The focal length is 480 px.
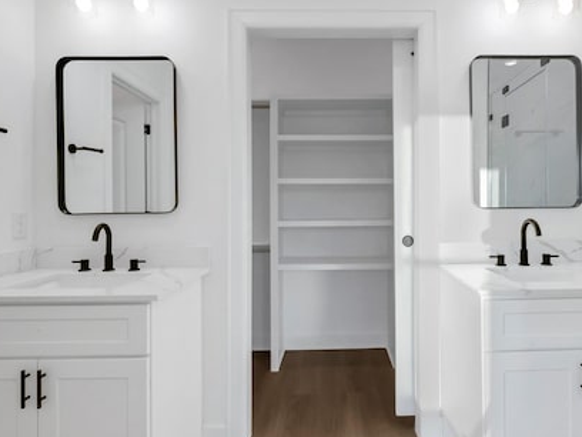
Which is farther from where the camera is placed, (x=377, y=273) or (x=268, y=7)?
(x=377, y=273)

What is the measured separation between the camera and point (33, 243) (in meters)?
2.43

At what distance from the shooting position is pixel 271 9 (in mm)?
2324

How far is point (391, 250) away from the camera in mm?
3669

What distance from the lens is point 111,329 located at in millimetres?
1697

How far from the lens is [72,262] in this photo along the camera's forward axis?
2385mm

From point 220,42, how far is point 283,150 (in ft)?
4.69

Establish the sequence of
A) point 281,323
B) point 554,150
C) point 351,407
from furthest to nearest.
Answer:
1. point 281,323
2. point 351,407
3. point 554,150

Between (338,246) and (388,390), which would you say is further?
(338,246)

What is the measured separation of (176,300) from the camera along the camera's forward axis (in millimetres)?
1971

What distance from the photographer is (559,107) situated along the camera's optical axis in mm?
2207

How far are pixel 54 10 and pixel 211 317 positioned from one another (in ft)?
5.39

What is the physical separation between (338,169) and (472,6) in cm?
168

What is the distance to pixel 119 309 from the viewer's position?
1.69 m

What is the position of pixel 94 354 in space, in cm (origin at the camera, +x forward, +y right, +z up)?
(171, -65, -45)

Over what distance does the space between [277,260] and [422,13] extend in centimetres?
191

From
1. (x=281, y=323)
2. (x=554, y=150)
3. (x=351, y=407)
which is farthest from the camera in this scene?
(x=281, y=323)

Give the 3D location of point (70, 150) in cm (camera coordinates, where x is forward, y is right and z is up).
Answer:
(240, -103, 32)

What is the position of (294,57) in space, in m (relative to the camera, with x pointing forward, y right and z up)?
(3.53, 0.03, 1.18)

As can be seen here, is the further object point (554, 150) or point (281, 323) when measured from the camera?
point (281, 323)

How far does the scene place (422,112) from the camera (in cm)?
227

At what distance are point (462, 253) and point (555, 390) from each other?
2.63 ft

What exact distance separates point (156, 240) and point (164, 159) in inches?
15.3
